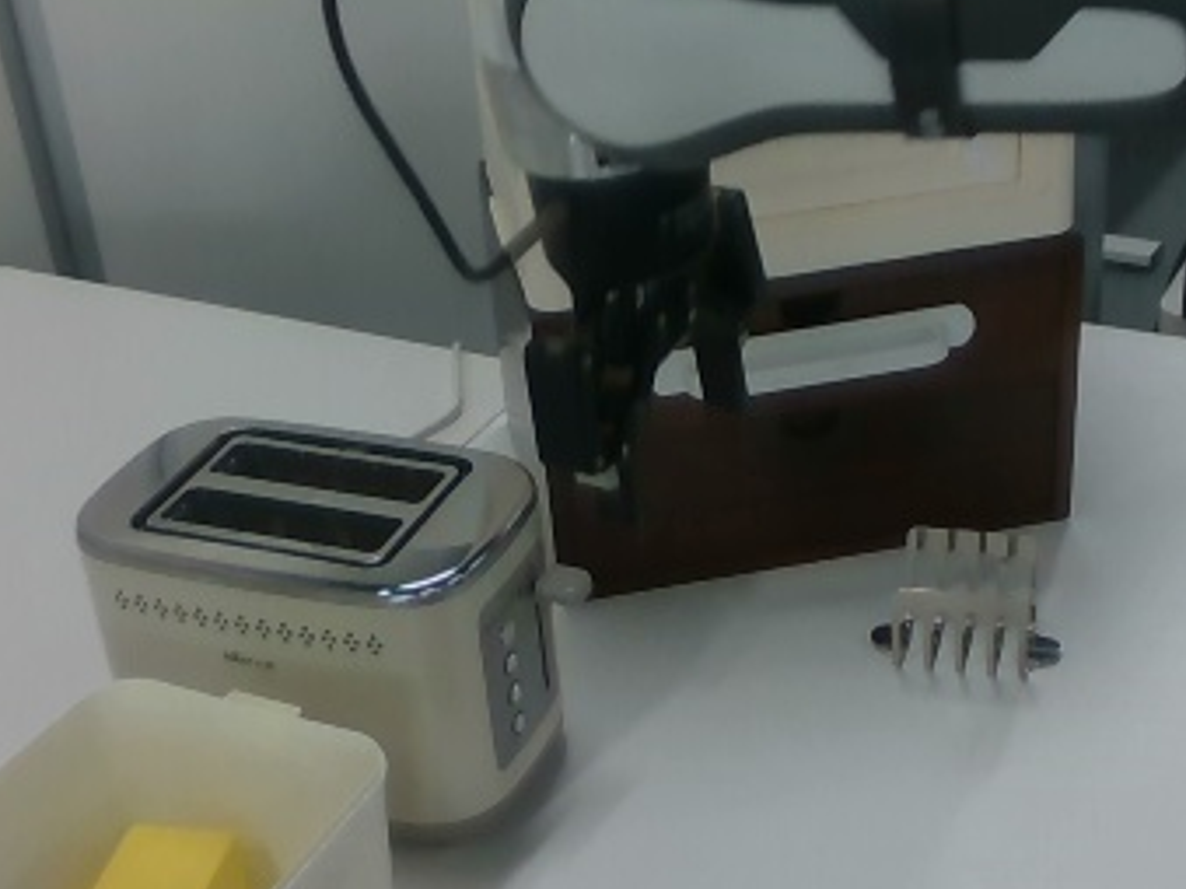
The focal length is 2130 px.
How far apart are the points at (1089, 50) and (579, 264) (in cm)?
28.8
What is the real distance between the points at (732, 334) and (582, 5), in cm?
31.7
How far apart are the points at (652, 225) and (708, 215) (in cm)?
3.2
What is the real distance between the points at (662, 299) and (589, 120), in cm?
21.2
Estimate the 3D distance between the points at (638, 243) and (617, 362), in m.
0.066
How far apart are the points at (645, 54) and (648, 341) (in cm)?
23.3
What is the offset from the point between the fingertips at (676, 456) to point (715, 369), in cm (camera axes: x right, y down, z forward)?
1.8, -4.1, 1.6
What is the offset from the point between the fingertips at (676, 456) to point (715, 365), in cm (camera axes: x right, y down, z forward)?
1.8, -4.2, 1.5
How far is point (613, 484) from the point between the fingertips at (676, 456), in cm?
6.0
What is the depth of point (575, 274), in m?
0.870
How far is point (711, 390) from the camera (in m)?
0.989
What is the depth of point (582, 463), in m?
0.882
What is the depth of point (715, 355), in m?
0.973
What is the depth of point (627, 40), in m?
0.665
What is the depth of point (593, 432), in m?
0.879
